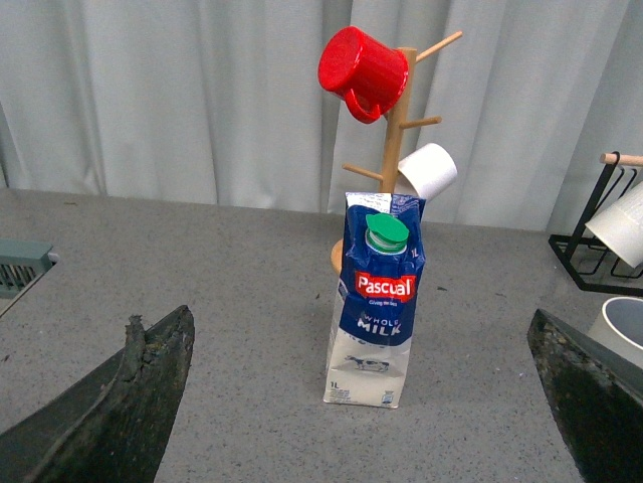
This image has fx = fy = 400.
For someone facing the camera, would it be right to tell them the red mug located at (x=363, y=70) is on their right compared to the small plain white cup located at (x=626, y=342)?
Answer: yes
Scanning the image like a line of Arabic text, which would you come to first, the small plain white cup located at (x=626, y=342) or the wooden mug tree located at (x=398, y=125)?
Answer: the small plain white cup
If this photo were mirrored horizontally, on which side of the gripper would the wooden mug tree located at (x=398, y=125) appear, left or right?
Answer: left
